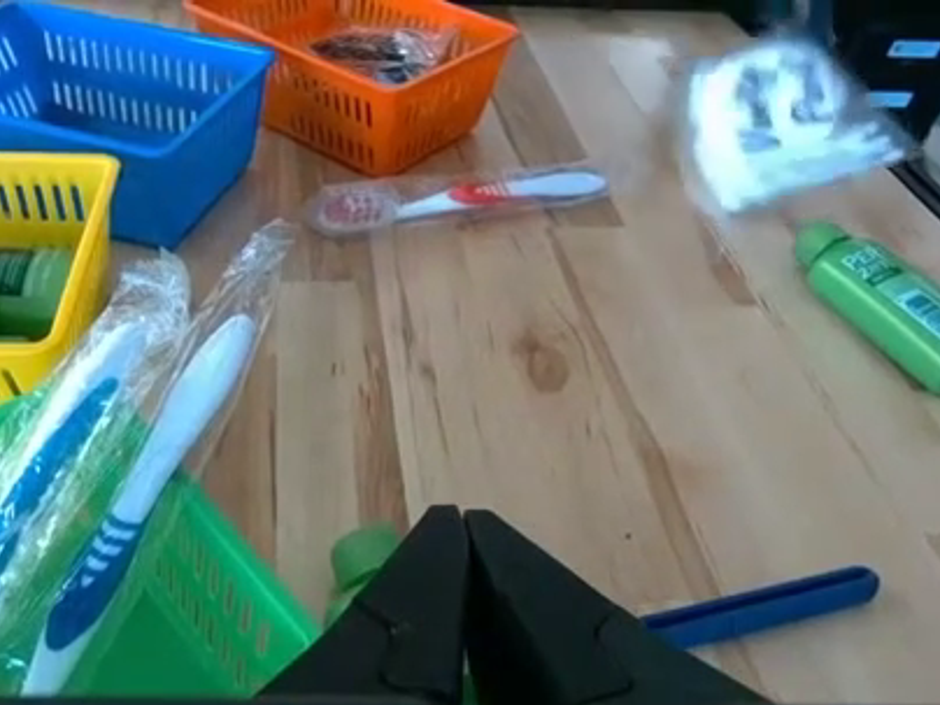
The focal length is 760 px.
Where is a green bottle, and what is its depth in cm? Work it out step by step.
Location: (936, 338)
Endpoints: (870, 338), (920, 276)
Size in the image = sqrt((920 - 870)**2 + (338 - 276)**2) = 80 px
True size ~ 3.4 cm
Depth = focal length * true size / size in the image = 760 * 3.4 / 80 = 32.3 cm
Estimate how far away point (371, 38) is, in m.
0.42
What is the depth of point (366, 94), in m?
0.35
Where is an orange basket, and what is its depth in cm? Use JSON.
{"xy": [373, 124], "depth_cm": 36.2}
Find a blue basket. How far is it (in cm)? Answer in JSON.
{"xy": [47, 77], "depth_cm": 39.3}
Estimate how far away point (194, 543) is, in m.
0.19
